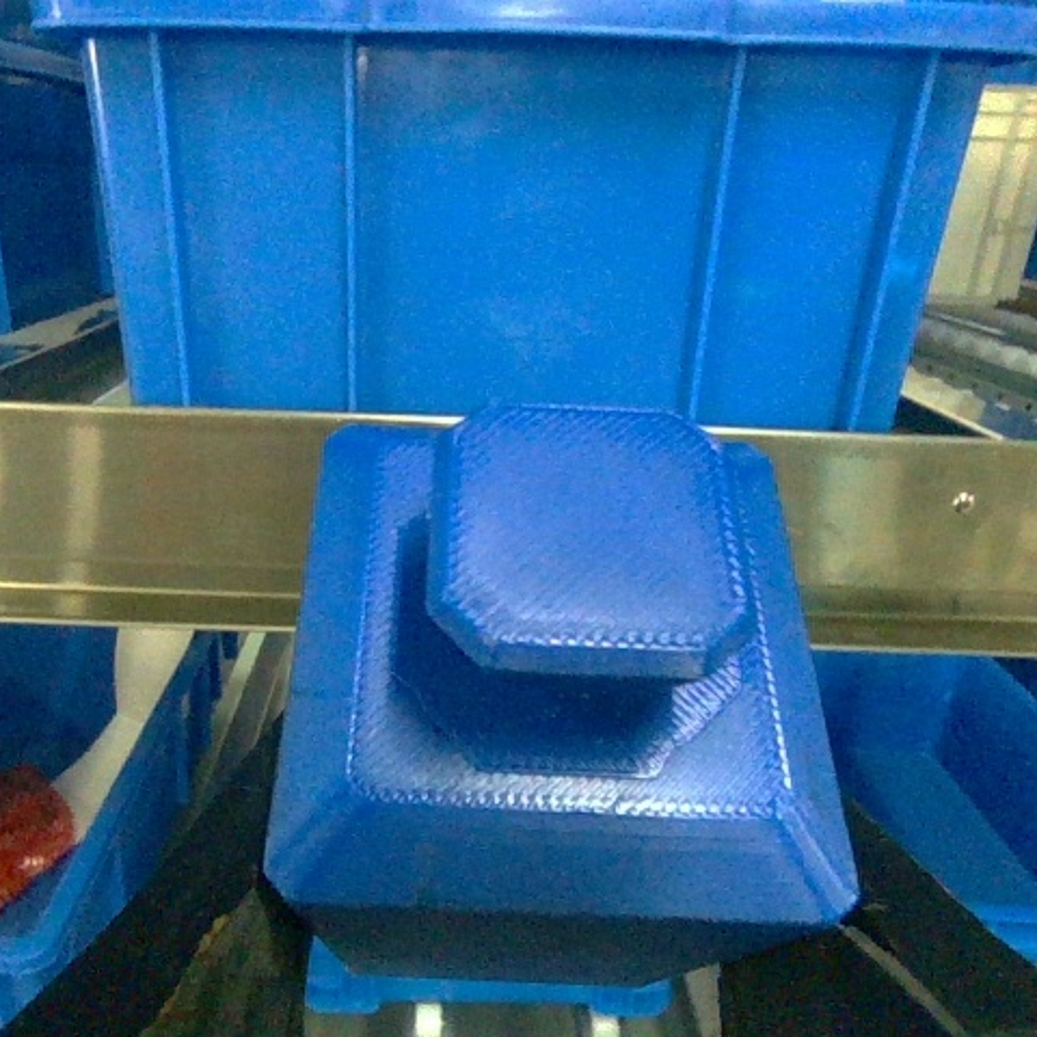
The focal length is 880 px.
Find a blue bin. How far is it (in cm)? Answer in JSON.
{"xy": [446, 206], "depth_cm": 31.2}
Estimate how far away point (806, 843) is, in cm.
6.3
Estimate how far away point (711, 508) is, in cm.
6.9
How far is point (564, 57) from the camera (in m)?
0.292
